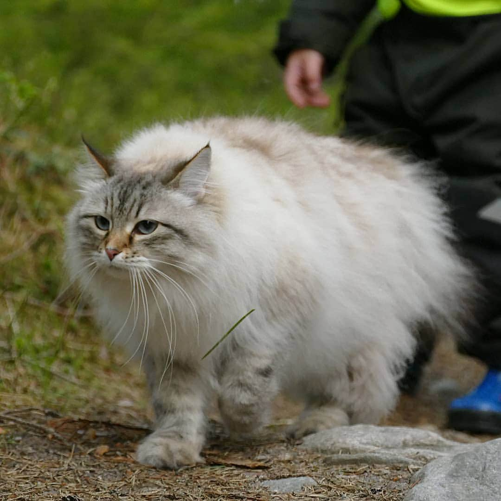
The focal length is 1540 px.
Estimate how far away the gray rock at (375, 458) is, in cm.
463.7
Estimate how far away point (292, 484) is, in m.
4.31
